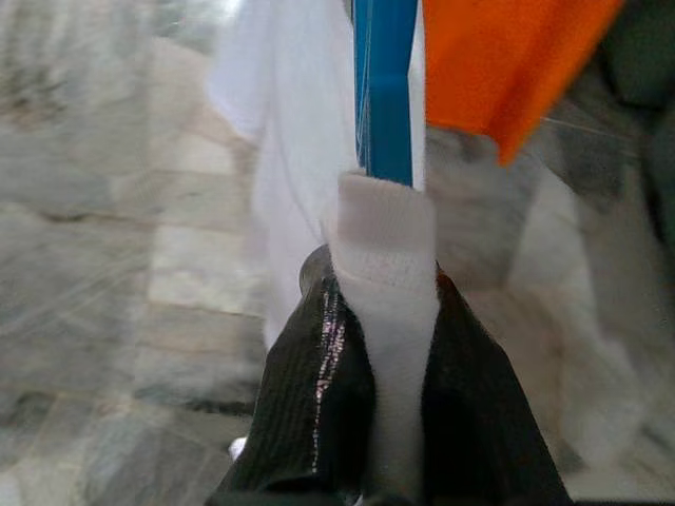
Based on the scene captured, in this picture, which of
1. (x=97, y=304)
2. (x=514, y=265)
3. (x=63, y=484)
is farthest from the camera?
(x=514, y=265)

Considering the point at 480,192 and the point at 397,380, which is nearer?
the point at 397,380

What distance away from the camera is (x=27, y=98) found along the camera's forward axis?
0.87m

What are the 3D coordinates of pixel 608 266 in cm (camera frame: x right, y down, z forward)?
(54.1, 3.1, 85.4)

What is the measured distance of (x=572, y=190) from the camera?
91.2cm

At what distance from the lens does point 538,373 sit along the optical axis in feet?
2.56

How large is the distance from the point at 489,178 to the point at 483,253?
0.565 ft

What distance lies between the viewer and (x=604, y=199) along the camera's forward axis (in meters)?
0.91

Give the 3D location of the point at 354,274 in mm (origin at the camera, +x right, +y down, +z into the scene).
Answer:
(2, 4, 62)

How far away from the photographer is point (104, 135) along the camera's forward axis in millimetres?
853

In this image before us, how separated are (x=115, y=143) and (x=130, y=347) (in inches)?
16.59

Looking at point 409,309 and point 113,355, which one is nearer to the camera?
point 409,309

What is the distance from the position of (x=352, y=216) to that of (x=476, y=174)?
0.90m

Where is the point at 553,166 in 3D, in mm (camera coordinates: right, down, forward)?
(471, -185, 933)

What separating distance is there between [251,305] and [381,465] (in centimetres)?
67.9

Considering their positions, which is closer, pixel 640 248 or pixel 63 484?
pixel 63 484

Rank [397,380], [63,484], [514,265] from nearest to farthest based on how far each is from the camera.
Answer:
1. [397,380]
2. [63,484]
3. [514,265]

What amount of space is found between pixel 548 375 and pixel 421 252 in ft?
2.76

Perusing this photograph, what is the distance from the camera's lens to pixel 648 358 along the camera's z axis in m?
0.81

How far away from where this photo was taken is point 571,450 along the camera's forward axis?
727mm

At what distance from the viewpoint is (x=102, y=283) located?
28.40 inches

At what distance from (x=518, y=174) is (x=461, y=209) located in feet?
0.54

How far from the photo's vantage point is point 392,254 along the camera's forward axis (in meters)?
0.06
